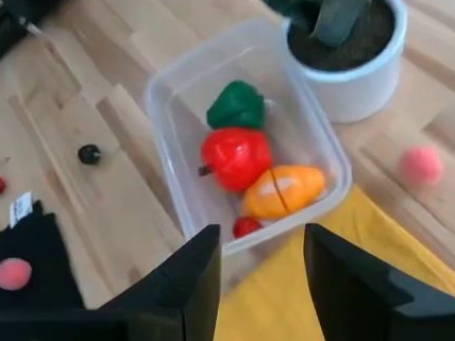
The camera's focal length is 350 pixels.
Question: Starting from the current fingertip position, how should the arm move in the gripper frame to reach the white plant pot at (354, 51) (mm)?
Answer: 78 millimeters to the right, 55 millimeters up, 178 millimeters forward

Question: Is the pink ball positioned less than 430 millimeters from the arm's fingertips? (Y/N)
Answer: Y

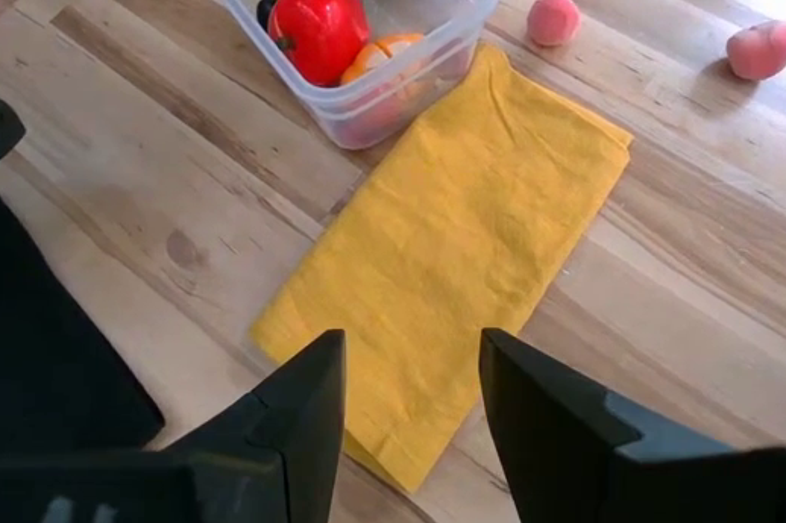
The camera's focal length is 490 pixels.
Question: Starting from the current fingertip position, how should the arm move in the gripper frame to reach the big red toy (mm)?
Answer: 42 millimeters to the left, 84 millimeters up, 220 millimeters forward

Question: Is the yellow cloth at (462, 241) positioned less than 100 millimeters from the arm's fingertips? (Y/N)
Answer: N

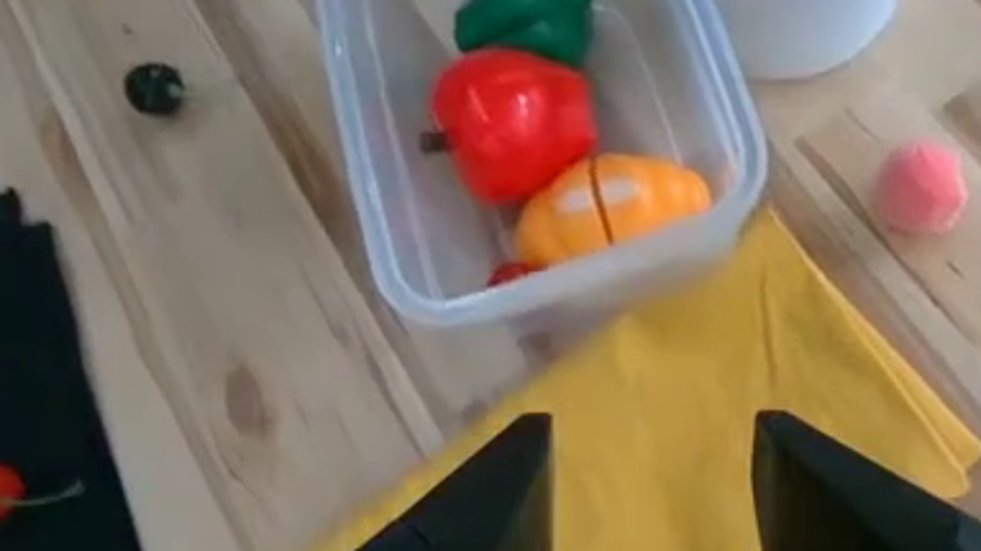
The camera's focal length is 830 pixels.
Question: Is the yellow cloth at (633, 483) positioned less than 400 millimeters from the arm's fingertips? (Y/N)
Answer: Y

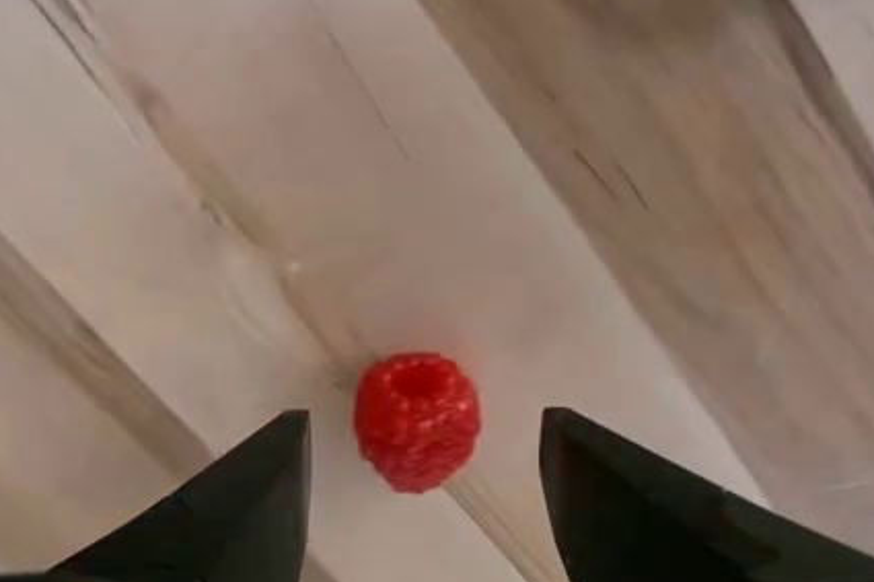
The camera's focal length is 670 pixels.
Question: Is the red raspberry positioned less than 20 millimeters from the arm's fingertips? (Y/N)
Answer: Y

